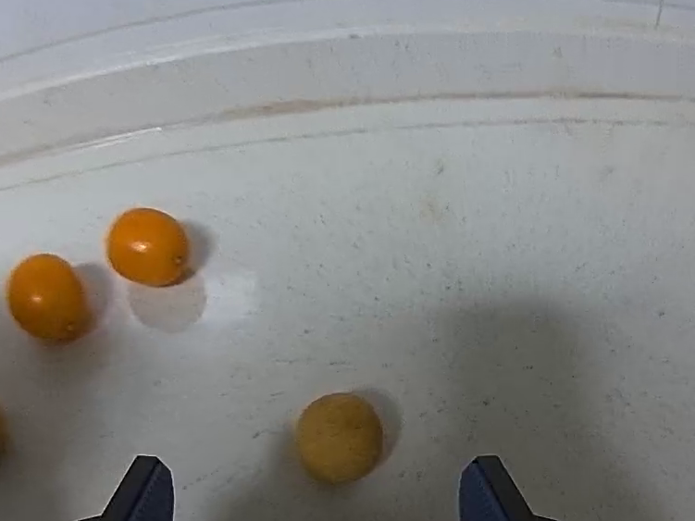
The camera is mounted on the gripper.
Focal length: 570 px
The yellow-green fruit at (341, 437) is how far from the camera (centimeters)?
Approx. 15 centimeters.

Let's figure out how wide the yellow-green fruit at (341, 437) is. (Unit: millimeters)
Approx. 24 millimeters.

